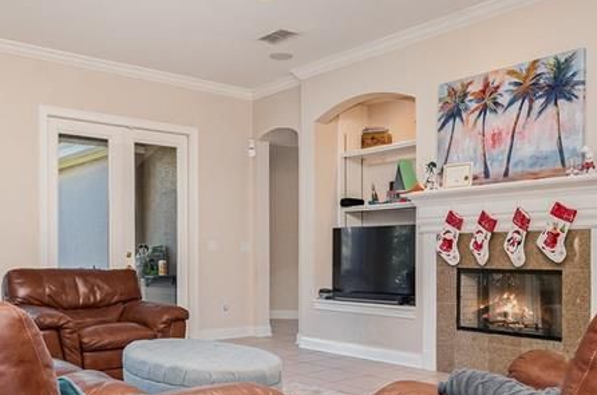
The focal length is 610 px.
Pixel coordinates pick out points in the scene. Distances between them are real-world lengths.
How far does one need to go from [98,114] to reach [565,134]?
4.48 metres

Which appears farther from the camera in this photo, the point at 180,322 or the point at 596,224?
the point at 180,322

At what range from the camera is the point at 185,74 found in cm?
688

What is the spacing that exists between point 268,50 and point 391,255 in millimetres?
2345

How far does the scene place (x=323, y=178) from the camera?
260 inches

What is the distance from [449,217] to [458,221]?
0.29 feet

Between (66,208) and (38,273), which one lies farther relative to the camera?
(66,208)

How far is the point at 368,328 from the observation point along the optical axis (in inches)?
230

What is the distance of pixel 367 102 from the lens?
7.00 meters

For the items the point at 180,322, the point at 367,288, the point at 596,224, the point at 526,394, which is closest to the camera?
the point at 526,394

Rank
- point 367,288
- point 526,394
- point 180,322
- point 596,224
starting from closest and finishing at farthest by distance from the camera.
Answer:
point 526,394, point 596,224, point 180,322, point 367,288

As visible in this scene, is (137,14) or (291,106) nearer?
(137,14)

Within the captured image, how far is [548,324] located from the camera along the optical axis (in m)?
4.52

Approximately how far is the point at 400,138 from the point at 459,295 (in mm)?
2382

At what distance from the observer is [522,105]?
4.73m

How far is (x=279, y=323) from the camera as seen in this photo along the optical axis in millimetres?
8650

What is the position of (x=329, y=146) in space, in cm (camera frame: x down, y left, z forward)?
(-54, -34, 670)

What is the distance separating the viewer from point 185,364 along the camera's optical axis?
3266mm

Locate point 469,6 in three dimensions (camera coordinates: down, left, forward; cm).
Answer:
(-153, -138, 501)

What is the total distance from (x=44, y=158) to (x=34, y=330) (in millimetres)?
4836

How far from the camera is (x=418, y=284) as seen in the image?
539cm

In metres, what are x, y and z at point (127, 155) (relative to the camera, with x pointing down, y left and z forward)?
(-0.43, 1.85, 6.61)

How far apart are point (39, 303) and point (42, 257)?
98 cm
